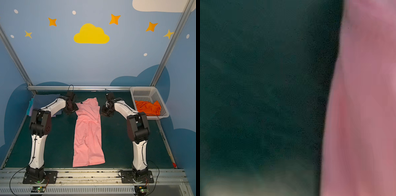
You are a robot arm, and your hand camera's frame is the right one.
Now find how far the surface at <339, 181> is from the surface at <292, 85>. In millimeters, please.
Answer:
approximately 47 mm
How far into the scene is the surface at <339, 181>, counting from the camera in millimeters?
Answer:
approximately 106 mm
Please report the distance between the lens and the surface at <243, 15>. In millimeters, please.
Answer:
approximately 85 mm
distance from camera to the surface at <290, 98> in millimeters?
Answer:
approximately 97 mm
Does the gap between the lens and the surface at <223, 149> exceed 200 mm?
Answer:
no
Camera distance of the surface at <292, 85> in millimeters?
Answer:
approximately 96 mm
